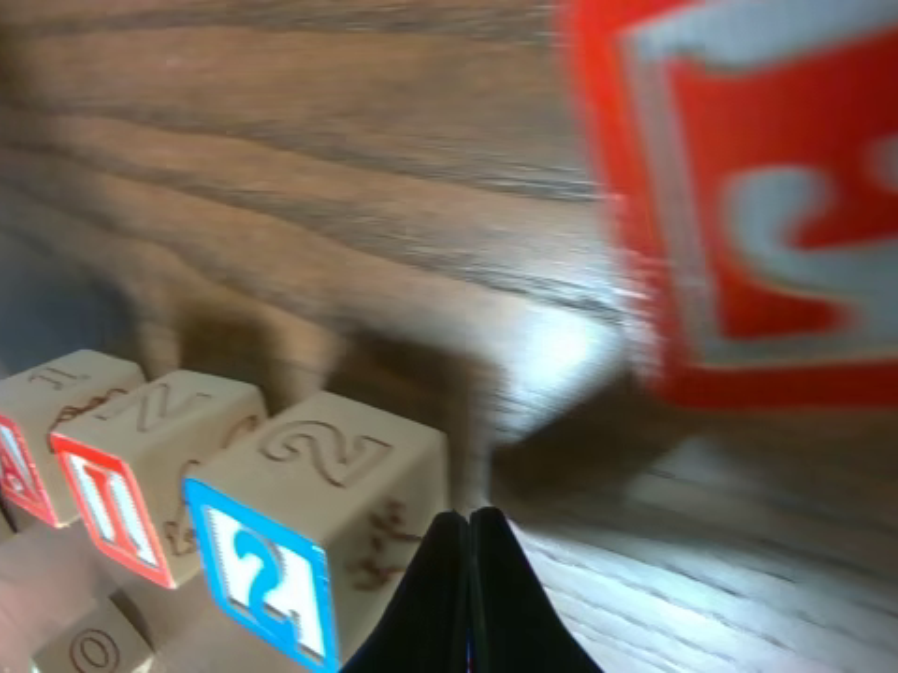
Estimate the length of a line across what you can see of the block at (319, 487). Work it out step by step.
Actual span ≈ 4.1 cm
Endpoints: (239, 620), (369, 406)
Span in the image = √((369 − 239)² + (620 − 406)²) = 250 px
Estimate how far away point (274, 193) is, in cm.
10.2
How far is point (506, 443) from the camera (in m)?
0.095
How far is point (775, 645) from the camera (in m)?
0.082
